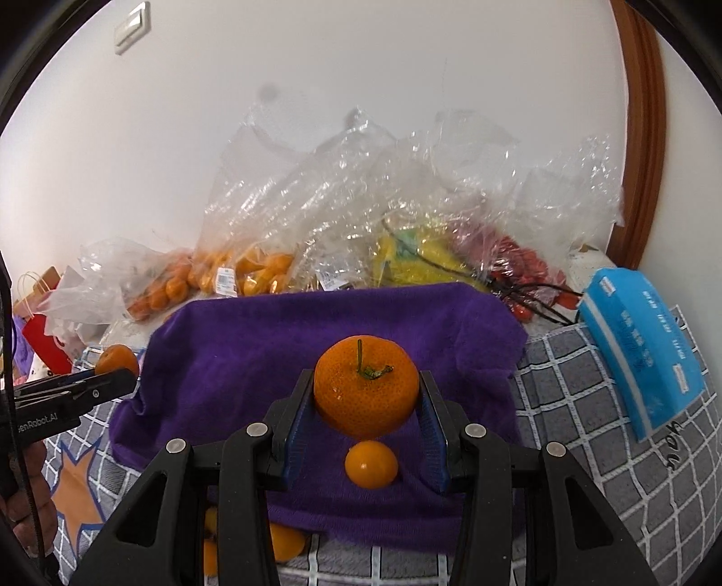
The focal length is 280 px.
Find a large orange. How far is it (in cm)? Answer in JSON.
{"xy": [364, 377], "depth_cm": 9.6}
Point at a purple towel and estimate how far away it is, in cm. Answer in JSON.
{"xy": [216, 365], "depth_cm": 26.1}
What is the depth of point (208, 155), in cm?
31.8
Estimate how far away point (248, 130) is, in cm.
22.5
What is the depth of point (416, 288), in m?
0.26
